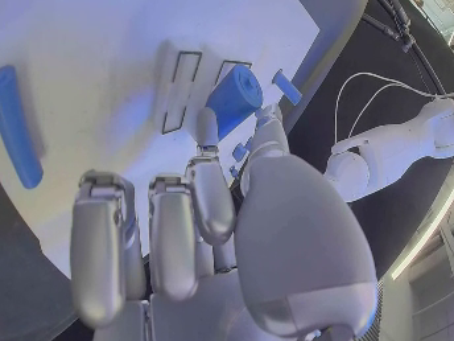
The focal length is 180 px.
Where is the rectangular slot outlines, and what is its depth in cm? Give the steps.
Position in the image: (182, 83)
Endpoints: (167, 132), (190, 52)
Span in the image = √((190 − 167)² + (132 − 52)²) = 83 px
Actual span ≈ 5.5 cm
Distance from the camera = focal length × actual span / span in the image = 180 × 5.5 / 83 = 11.9 cm
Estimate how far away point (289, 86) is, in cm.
22.7
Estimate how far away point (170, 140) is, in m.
0.165
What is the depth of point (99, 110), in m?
0.085
